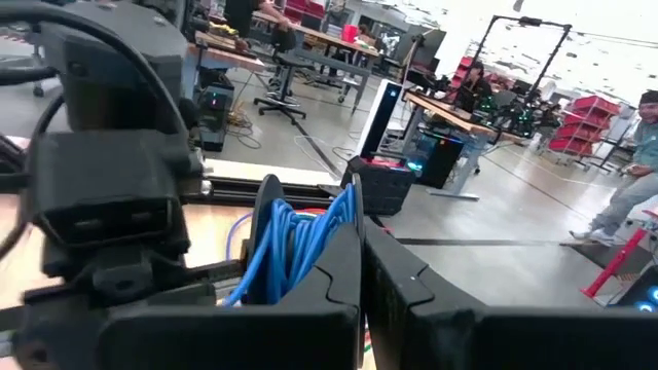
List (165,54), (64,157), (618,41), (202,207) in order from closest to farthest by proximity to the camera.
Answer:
(64,157) < (165,54) < (202,207) < (618,41)

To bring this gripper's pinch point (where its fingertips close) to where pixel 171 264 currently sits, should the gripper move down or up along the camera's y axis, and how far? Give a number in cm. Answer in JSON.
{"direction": "down", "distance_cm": 2.4}

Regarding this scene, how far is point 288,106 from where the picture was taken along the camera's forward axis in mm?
3817

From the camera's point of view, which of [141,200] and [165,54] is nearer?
[141,200]

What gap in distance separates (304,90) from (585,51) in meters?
3.996

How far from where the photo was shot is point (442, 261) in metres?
2.163

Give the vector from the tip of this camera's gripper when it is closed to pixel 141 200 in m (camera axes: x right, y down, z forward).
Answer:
(-0.088, -0.011, 0.027)

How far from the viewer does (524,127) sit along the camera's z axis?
3.157m

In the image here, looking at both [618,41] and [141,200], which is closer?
[141,200]

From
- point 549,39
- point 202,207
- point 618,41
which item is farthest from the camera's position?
point 618,41

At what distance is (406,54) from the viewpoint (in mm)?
3644

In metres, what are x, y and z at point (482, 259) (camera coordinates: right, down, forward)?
(1.097, 0.550, 2.336)

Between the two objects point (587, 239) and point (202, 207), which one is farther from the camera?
point (587, 239)

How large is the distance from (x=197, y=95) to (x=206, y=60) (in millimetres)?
570

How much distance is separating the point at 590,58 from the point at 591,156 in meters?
1.464

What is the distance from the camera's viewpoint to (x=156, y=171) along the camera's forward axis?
143 millimetres

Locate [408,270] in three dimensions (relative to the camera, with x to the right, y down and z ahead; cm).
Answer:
(1.7, 1.9, 7.1)

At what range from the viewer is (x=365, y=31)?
15.538ft

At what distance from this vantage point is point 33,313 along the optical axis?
13.3cm

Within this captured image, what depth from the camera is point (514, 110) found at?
3.090m

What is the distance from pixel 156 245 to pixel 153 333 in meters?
0.148

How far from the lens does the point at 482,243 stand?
256.1 cm

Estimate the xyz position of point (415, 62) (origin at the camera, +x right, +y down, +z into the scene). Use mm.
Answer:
(956, -1301, 3590)

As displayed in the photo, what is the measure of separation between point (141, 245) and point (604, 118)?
6.197m

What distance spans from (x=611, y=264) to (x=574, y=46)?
3.678 m

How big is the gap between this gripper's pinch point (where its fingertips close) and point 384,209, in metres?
2.382

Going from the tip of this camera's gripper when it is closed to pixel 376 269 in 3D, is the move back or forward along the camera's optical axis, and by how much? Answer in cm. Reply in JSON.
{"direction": "back", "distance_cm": 3.1}
